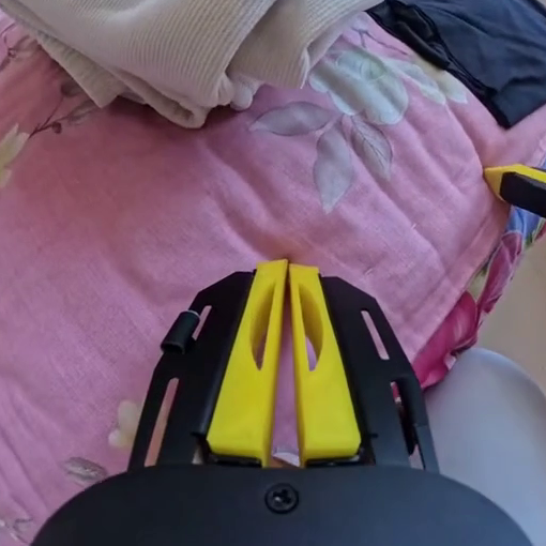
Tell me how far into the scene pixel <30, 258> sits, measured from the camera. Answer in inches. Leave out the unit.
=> 6.6
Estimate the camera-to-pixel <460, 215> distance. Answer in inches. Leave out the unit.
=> 7.7
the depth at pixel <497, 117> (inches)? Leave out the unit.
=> 8.2
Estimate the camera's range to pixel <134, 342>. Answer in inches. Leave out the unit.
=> 6.4
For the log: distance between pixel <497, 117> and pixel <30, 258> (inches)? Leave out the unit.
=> 15.7
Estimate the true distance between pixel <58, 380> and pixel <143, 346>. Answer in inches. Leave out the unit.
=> 2.6
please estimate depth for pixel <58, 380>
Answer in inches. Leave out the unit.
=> 6.1
